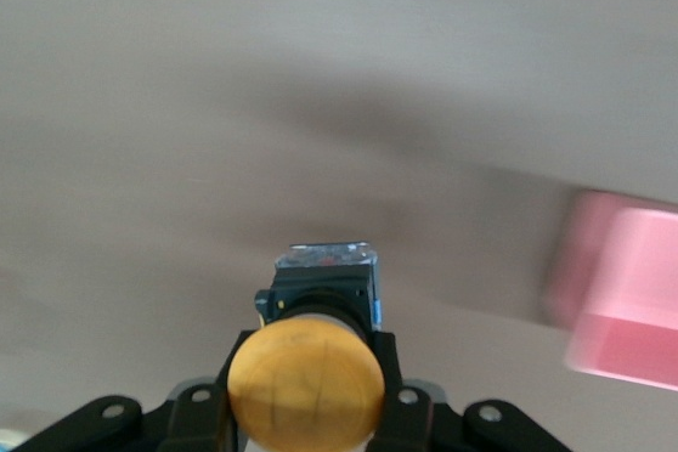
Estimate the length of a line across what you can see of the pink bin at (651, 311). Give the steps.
Real size ≈ 12.3 cm
Edge pixels: (635, 379), (670, 206)
Size in the image = √((670 − 635)² + (379 − 206)²) = 177 px
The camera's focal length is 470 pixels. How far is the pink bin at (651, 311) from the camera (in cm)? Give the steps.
Distance = focal length × real size ÷ size in the image = 470 × 12.3 ÷ 177 = 32.7 cm
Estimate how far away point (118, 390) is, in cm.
39.1
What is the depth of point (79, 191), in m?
0.349
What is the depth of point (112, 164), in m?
0.343
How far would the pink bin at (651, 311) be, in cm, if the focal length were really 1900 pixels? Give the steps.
Distance = focal length × real size ÷ size in the image = 1900 × 12.3 ÷ 177 = 132.0 cm
